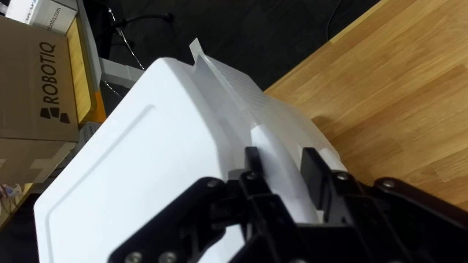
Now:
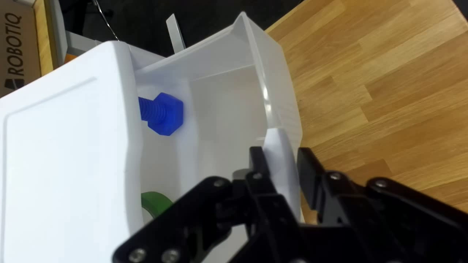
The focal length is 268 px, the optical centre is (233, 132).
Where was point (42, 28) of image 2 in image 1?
[76, 55]
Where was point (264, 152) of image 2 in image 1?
moved
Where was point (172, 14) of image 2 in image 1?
[196, 39]
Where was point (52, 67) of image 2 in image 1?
[89, 94]
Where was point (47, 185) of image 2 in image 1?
hidden
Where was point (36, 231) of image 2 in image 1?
out of view
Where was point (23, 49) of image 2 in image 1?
[58, 77]
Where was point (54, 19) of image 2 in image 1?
[88, 45]
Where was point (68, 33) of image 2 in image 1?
[101, 60]
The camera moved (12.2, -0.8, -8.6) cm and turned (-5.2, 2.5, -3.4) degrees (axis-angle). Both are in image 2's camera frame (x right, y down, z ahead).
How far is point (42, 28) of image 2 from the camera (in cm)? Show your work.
Match in image 1: (76, 55)
Lens distortion: small
Without the rotation = (76, 55) rotated by (5.2, -2.5, 3.4) degrees = (60, 15)
Disparity in x = 60 − 42 = 18 px
Pixels from centre = 60 − 233 = -173 px
Depth = (focal length × move right − pixels from centre × move ahead) ÷ disparity = (268 × 12.2 − (-173) × (-8.6)) ÷ 18 = (3269.6 − 1487.8) ÷ 18 = 1781.8 ÷ 18 = 99.0 cm
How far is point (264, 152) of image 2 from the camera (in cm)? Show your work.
Match in image 1: it moved, so can't triangulate
Depth ≈ 16.8 cm
